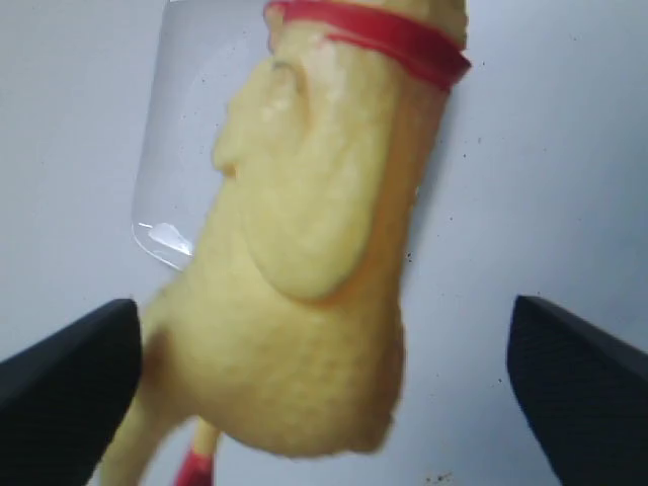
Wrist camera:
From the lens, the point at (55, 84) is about 46 centimetres away.
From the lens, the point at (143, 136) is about 43 centimetres away.
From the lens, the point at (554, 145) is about 30 centimetres away.
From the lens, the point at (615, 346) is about 9 centimetres away.
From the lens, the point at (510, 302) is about 32 centimetres away.
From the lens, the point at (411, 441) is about 36 centimetres away.
